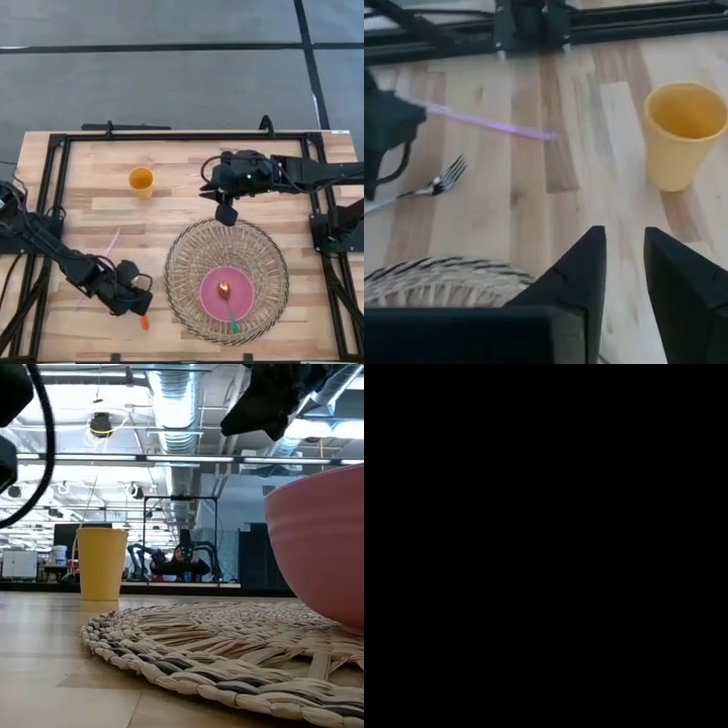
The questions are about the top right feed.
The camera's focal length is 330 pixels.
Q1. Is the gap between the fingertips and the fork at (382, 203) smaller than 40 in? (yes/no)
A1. yes

